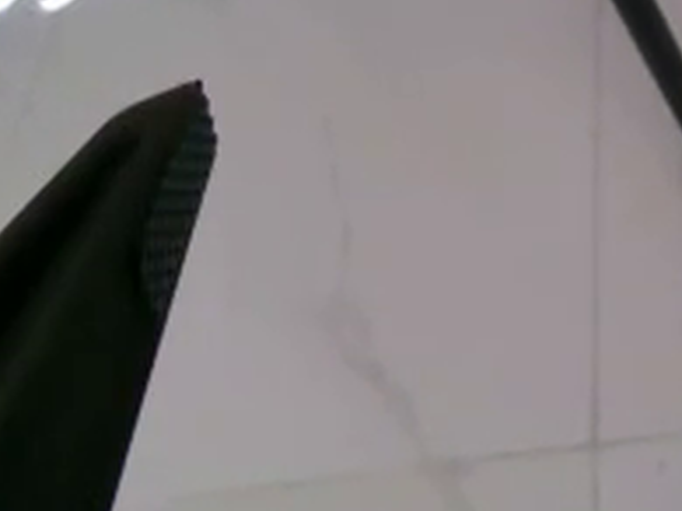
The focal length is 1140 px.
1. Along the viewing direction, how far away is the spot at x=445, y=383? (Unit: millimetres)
roughly 1011 mm
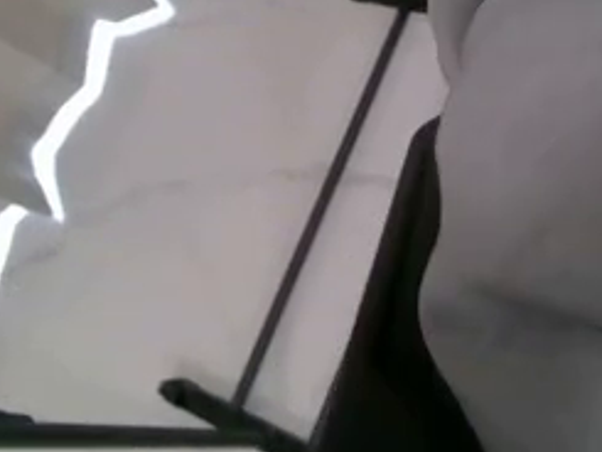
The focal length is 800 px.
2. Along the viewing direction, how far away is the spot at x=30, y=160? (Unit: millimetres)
roughly 1500 mm
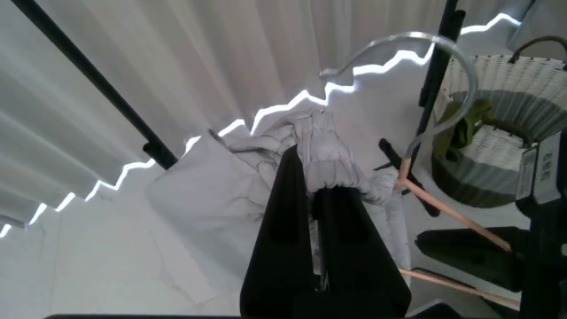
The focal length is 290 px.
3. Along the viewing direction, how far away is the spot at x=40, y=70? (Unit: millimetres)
roughly 995 mm
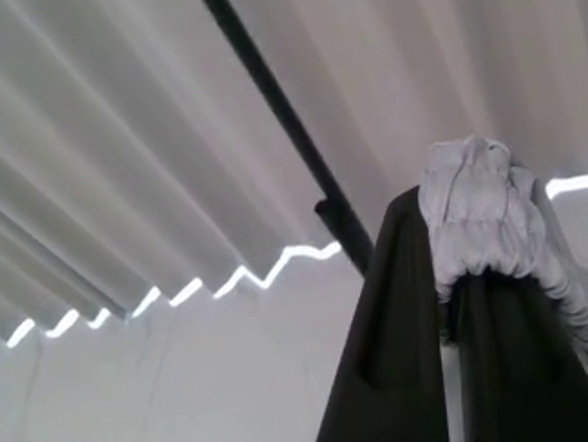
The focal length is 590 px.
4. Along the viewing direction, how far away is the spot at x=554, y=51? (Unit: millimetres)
roughly 1191 mm
